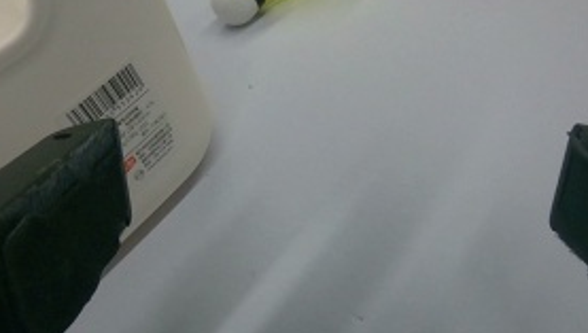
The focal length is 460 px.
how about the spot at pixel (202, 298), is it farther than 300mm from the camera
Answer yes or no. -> No.
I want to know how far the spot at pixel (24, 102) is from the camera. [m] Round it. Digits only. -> 0.12
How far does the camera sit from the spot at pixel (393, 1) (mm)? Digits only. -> 241
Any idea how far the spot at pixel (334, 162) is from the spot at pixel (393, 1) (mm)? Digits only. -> 114
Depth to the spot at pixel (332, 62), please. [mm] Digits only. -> 218
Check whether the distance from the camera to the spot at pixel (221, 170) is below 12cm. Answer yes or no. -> No.
